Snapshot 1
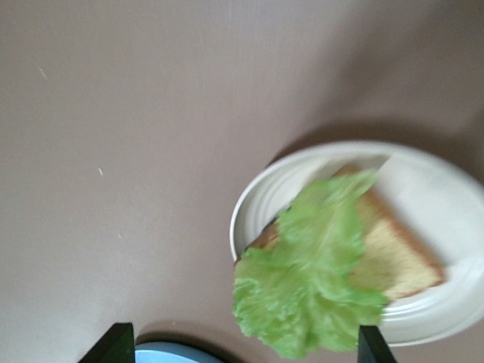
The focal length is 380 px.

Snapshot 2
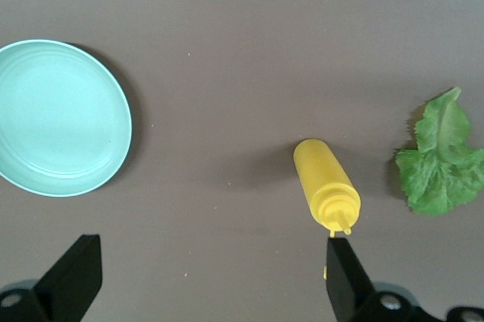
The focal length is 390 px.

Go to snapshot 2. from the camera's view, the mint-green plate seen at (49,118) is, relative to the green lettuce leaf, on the left.
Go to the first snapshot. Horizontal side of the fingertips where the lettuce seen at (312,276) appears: right
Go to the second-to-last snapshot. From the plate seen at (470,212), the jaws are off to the left as seen in the photo.
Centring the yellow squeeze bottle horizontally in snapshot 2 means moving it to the left.
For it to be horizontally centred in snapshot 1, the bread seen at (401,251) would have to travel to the left.
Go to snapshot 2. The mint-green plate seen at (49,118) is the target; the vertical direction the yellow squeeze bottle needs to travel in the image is up.
